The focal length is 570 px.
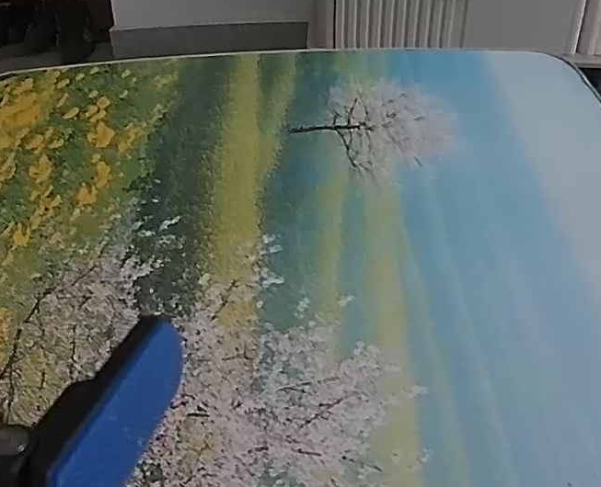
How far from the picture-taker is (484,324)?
26.7 cm

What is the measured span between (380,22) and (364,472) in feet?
3.638

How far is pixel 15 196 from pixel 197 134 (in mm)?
142

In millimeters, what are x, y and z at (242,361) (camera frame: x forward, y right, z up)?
(264, -28, -56)

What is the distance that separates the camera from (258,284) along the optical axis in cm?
29.7

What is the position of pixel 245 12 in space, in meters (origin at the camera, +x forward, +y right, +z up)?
(1.435, -0.165, 0.615)

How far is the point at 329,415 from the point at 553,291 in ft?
0.444

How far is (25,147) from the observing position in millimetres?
404

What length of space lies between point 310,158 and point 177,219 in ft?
0.326

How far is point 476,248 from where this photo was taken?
305 millimetres

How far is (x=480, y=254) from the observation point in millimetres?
301

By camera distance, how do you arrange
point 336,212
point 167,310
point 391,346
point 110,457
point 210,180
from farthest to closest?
point 210,180
point 336,212
point 167,310
point 391,346
point 110,457

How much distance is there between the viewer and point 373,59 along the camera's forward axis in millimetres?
471

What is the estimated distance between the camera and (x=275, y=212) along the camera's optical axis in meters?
0.338

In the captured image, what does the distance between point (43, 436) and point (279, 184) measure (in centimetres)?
28.9

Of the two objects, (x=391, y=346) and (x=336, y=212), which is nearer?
(x=391, y=346)

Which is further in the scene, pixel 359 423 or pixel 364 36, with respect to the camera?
pixel 364 36

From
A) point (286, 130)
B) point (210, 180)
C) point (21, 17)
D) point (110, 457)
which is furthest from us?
point (21, 17)

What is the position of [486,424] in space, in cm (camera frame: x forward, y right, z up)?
(22.8, 7.7, -8.1)

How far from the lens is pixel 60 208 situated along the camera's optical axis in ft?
1.151

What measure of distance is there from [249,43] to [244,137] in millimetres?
1182

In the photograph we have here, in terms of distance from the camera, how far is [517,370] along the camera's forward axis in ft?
0.807

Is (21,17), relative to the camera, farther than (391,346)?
Yes
